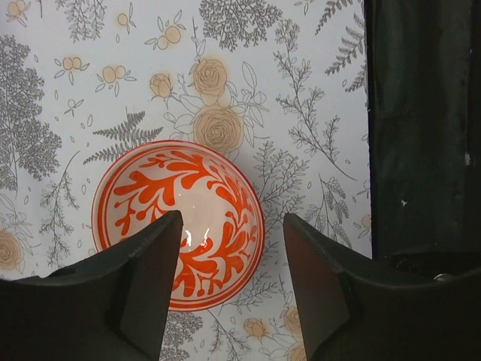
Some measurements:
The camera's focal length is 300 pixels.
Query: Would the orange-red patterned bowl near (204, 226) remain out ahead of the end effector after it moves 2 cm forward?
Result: yes
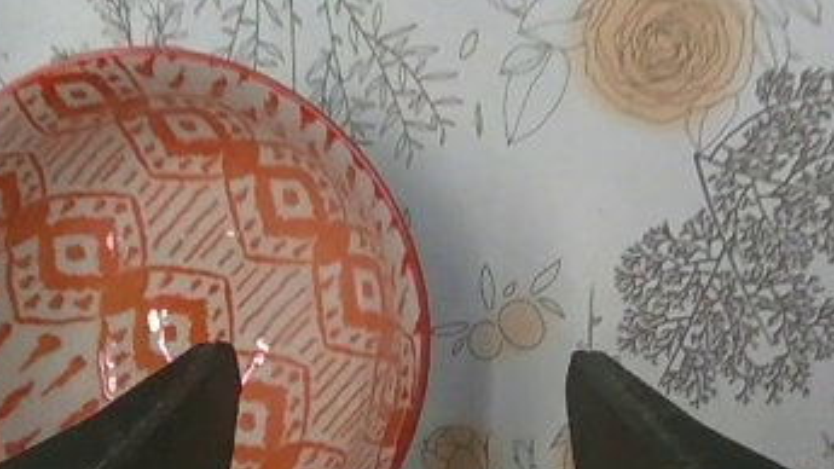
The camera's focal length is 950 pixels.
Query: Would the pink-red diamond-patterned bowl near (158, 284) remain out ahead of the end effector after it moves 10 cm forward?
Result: no
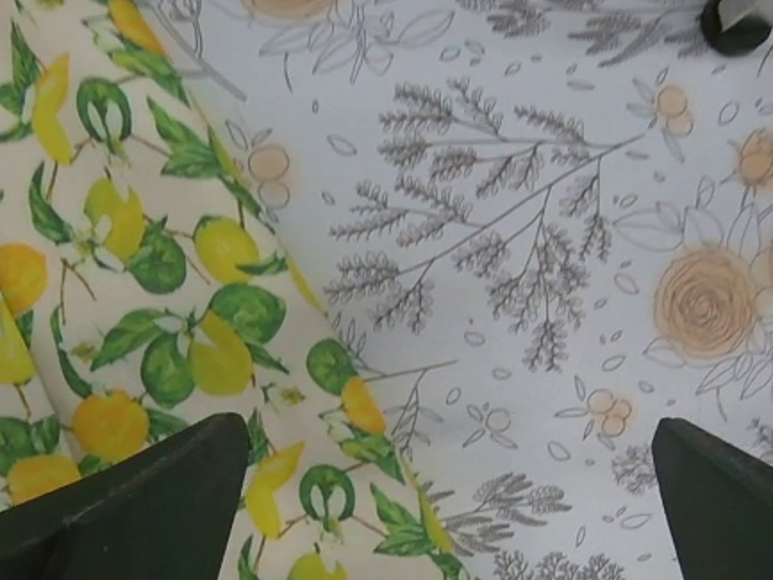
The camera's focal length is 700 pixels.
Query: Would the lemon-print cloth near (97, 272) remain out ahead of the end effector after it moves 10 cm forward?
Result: no
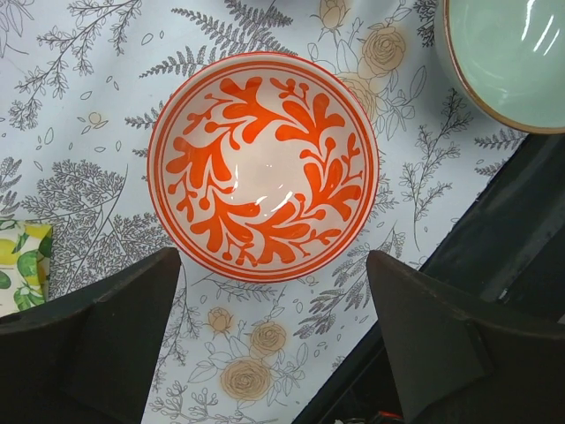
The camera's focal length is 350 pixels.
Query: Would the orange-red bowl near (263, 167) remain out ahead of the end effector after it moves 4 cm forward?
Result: yes
